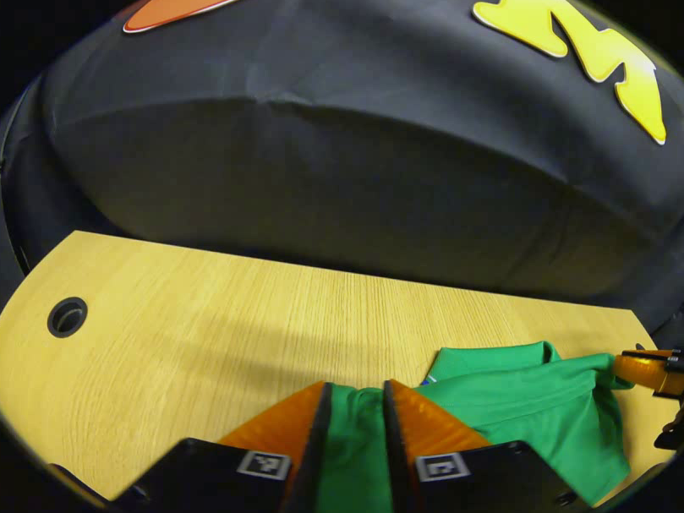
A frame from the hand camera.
Compute the norm of the vector from the spot at pixel (414,356) to the green shirt located at (527,409). (in cm) Answer: 11.7 cm
Distance, the wooden table located at (205,331) to the spot at pixel (340,140) in cm? Answer: 20.0 cm
Depth reading at the wooden table located at (205,331) in cm? Answer: 18.3 cm
What's the range from the camera to the green shirt located at (527,409) in cm? Answer: 14.9 cm
Report the depth value at the spot at pixel (340,222). (in cm) Answer: 25.0 cm
